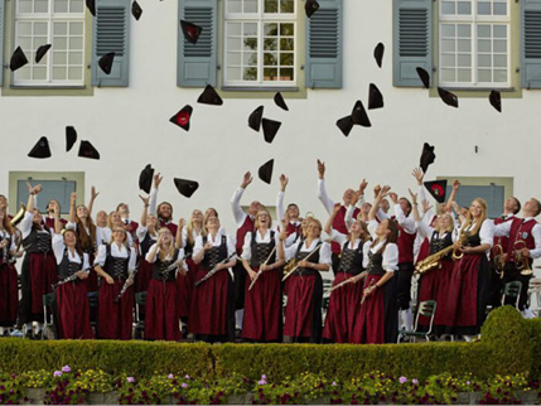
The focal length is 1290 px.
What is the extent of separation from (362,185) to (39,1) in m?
7.58

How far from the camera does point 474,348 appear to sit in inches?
508

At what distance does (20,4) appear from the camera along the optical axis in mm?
19980

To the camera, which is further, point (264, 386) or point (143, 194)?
point (143, 194)

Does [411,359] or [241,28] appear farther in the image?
[241,28]

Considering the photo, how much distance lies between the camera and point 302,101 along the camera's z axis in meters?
19.7

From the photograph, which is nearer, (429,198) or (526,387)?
(526,387)

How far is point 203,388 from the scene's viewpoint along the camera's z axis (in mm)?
12411

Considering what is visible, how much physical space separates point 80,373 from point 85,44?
27.6 feet

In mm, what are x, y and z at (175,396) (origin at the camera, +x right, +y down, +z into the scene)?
(-910, 1863, 12389)

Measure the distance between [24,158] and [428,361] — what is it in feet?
29.3

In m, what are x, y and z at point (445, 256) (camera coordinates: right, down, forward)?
(2.00, 0.61, 14.78)

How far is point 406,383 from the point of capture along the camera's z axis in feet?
41.3

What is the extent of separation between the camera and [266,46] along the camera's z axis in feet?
65.5

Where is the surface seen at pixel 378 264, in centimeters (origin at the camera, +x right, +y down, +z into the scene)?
(117, 66, 1398)

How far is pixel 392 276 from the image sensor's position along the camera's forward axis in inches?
553

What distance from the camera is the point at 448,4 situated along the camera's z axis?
20.1 meters

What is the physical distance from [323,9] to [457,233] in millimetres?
6086

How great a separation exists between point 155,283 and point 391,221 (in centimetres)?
283

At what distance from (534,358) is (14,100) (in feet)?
32.4

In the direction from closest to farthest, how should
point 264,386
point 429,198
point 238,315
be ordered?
point 264,386, point 238,315, point 429,198

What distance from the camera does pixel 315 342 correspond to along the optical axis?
14.5m

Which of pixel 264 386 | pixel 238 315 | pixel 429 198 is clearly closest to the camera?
pixel 264 386
